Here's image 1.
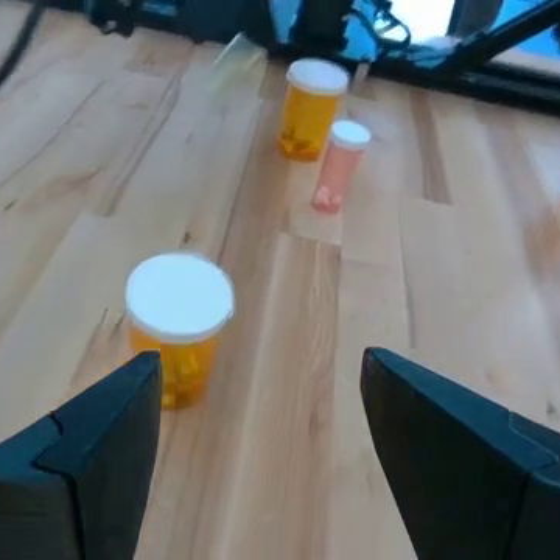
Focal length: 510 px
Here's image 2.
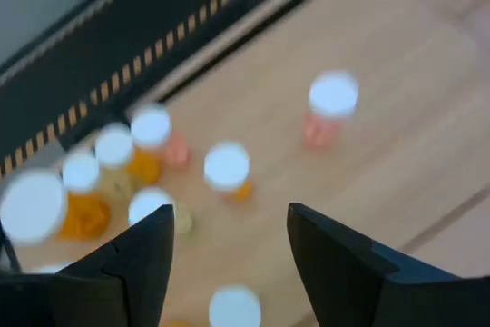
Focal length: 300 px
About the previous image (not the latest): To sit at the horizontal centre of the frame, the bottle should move right.
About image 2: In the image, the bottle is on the right.
